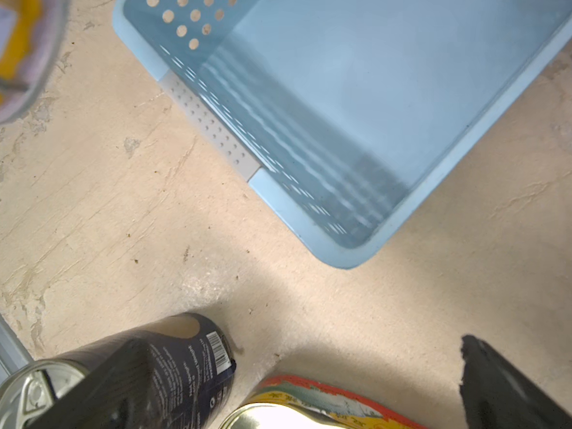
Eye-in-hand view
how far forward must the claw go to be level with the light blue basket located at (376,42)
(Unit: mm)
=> About 207 mm.
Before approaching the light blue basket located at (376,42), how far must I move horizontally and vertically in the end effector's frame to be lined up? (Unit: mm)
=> Right: 53 mm and up: 61 mm.
